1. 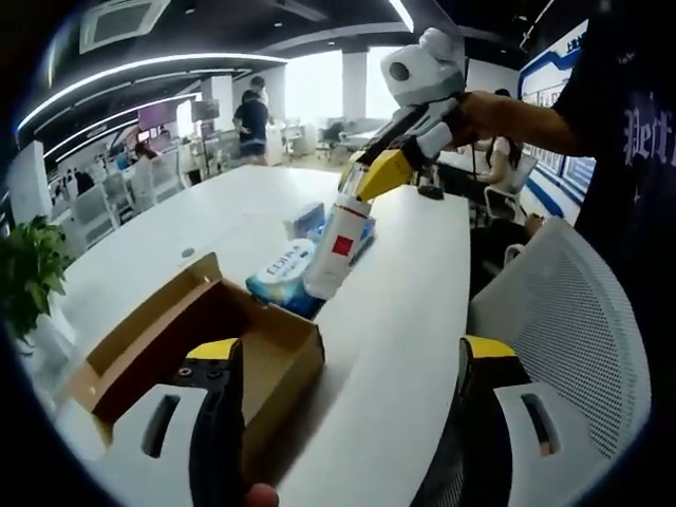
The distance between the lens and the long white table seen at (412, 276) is 408 mm.
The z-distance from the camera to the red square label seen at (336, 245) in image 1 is 183 mm.
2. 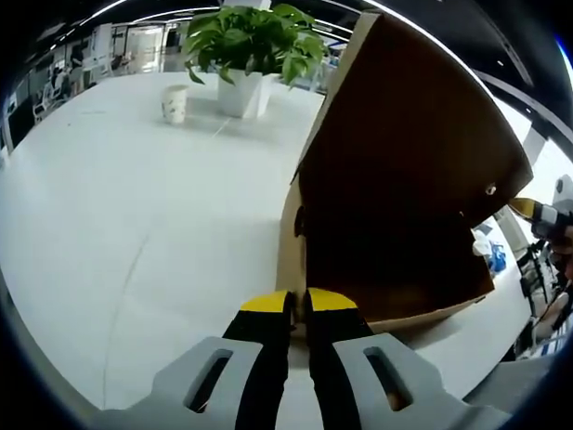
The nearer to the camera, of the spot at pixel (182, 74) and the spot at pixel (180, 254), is the spot at pixel (180, 254).
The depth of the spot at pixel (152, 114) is 387 mm.
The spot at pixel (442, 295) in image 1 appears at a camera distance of 364 mm.
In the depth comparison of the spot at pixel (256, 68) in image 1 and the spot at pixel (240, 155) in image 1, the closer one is the spot at pixel (240, 155) in image 1.
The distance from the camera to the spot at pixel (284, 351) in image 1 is 271 mm.
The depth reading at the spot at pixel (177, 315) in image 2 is 152 mm.
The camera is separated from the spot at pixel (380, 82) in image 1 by 3937 mm.
